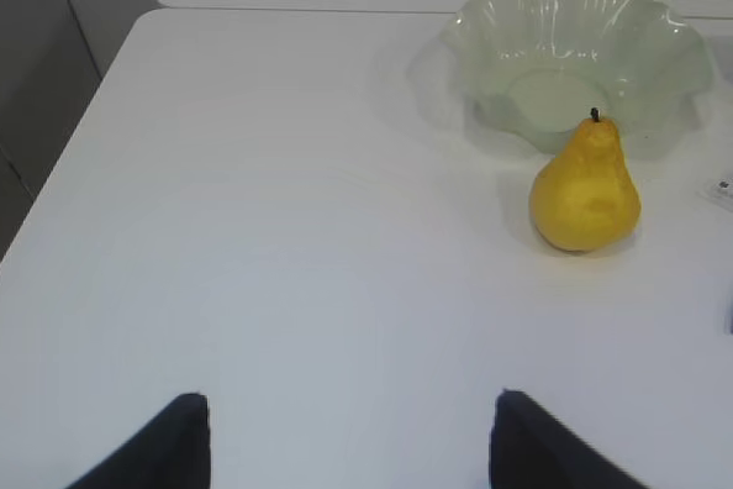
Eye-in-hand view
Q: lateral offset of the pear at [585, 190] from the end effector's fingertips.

right 155 millimeters

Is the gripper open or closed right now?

It's open.

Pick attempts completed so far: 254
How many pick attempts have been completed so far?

254 pick attempts

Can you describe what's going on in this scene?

A yellow pear sits on a white tabletop in front of a pale green bowl with a wavy rim. Two dark gripper fingers reach in from the bottom edge, and much of the table is bare. Bits of other objects just peek in at the right edge.

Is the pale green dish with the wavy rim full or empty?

Empty

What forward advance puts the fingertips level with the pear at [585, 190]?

286 millimeters

